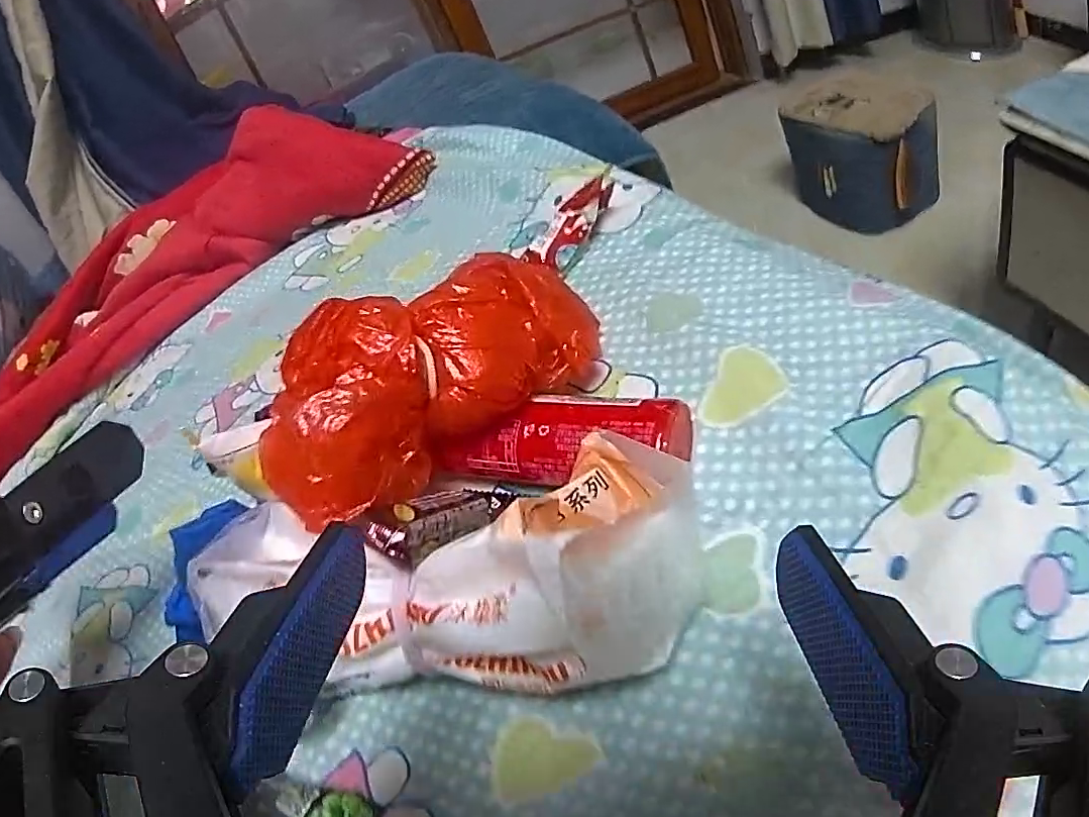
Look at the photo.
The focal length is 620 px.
- The red plastic bag located at (383,378) width, in cm? No need to be exact.
= 5
- How far is the red plastic bag located at (383,378) from where the picture was taken, in cm? No need to be exact.
= 18
